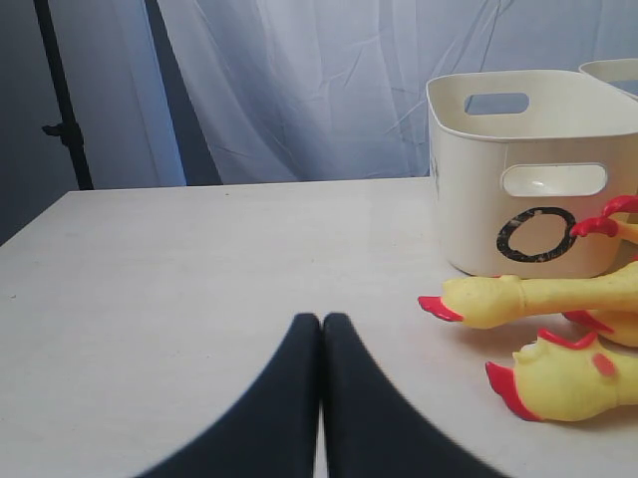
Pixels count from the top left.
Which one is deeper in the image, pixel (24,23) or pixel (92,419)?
pixel (24,23)
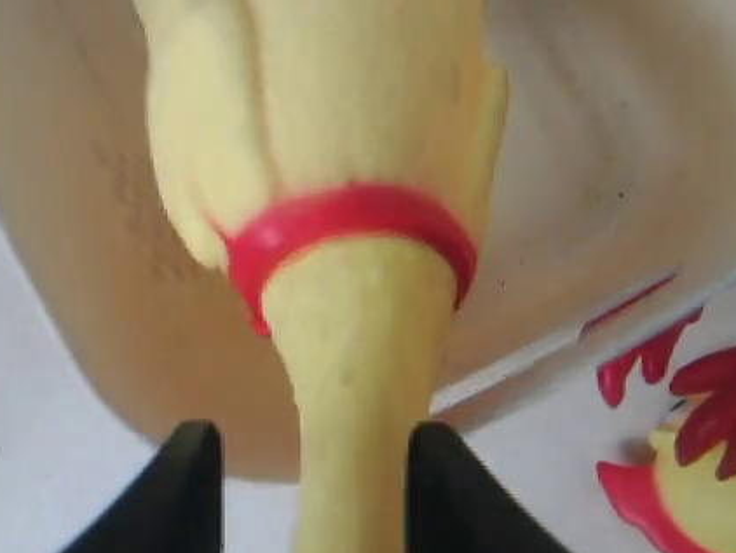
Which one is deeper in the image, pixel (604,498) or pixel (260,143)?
pixel (604,498)
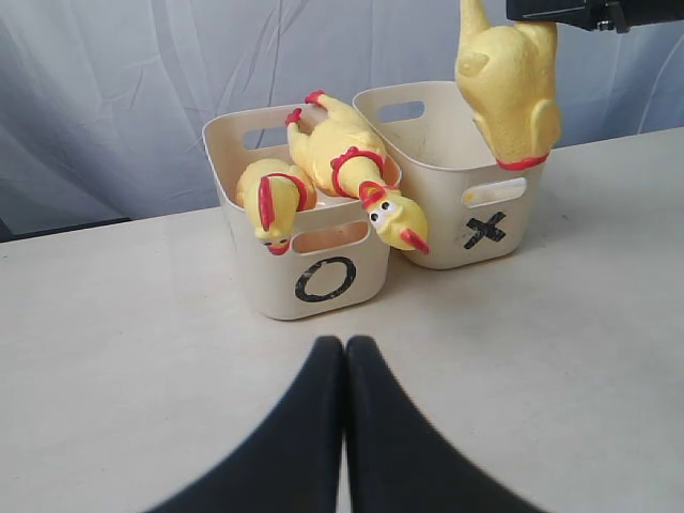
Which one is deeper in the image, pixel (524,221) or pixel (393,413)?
pixel (524,221)
